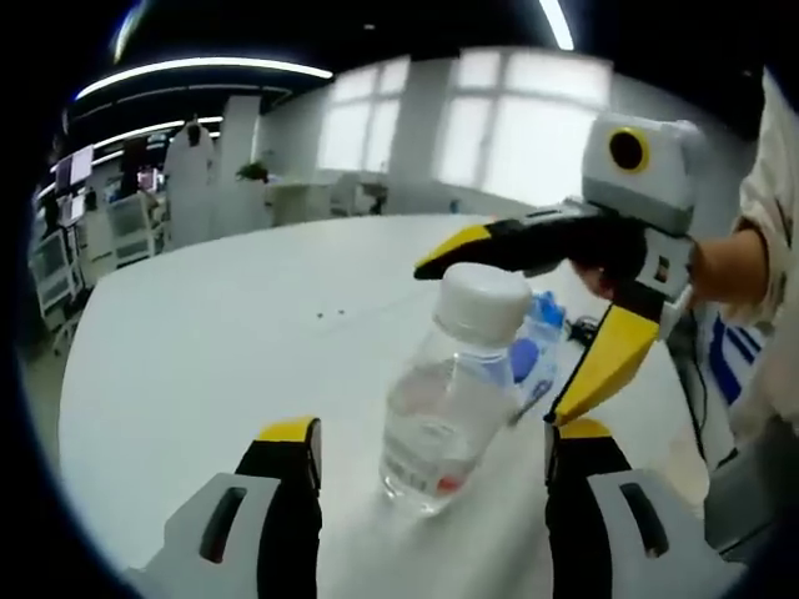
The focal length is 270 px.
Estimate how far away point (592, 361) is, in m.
0.09
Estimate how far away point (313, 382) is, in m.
0.26
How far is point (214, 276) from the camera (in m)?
0.41
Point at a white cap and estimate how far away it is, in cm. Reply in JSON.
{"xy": [480, 300], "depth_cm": 8.2}
